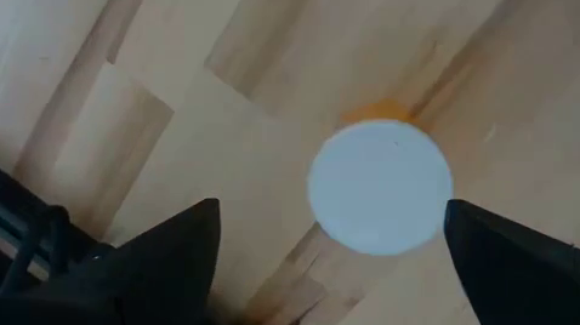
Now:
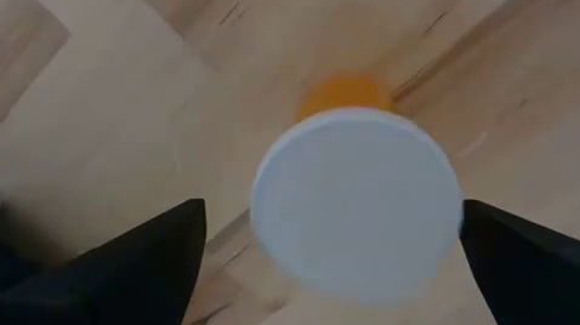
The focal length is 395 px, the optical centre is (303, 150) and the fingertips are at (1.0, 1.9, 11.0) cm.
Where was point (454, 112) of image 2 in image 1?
[462, 116]
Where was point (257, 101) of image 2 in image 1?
[309, 135]
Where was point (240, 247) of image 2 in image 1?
[315, 254]
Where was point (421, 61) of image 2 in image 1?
[427, 81]
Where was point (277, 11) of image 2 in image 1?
[313, 65]
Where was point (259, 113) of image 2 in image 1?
[311, 144]
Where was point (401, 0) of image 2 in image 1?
[402, 39]
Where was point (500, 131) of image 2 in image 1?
[502, 128]
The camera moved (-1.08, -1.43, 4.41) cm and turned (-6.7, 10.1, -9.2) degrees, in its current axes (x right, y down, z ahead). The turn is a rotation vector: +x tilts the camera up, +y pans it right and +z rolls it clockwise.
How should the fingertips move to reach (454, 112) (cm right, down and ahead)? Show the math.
Match in image 1: (462, 116)
Lens distortion: small
Without the rotation = (462, 116) rotated by (6.7, -10.1, 9.2) degrees = (394, 92)
Shift in x = 394 - 454 = -60 px
Pixels from centre = 394 - 303 = 91 px
Depth = (focal length · move right - pixels from centre · move ahead) / shift = (395 · (-1.08) - 91 · 4.41) / (-60) = (-426.6 - 401.31) / (-60) = -827.91 / (-60) = 13.8 cm
Right of the camera = (x - centre x) · depth / focal length = (454 - 303) · 13.8 / 395 = 5.3 cm
Down from the camera = (y - centre y) · depth / focal length = (112 - 150) · 13.8 / 395 = -1.3 cm
Offset = (right, down, depth) - fingertips = (5.3, -1.3, 13.8) - (1.0, 1.9, 11.0) = (4.3, -3.2, 2.8) cm
Is that point where the fingertips would close? no
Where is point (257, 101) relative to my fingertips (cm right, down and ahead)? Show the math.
Match in image 1: (309, 135)
Lens distortion: small
Without the rotation = (309, 135) rotated by (6.7, -10.1, 9.2) degrees = (245, 83)
Shift in y = 83 - 101 = -18 px
Pixels from centre = 83 - 150 = -67 px
Depth = (focal length · move down - pixels from centre · move ahead) / shift = (395 · (-1.43) - (-67) · 4.41) / (-18) = (-564.85 - (-295.47)) / (-18) = -269.38 / (-18) = 15.0 cm
Right of the camera = (x - centre x) · depth / focal length = (257 - 303) · 15.0 / 395 = -1.7 cm
Down from the camera = (y - centre y) · depth / focal length = (101 - 150) · 15.0 / 395 = -1.9 cm
Offset = (right, down, depth) - fingertips = (-1.7, -1.9, 15.0) - (1.0, 1.9, 11.0) = (-2.7, -3.8, 4.0) cm
Is that point where the fingertips would close? no
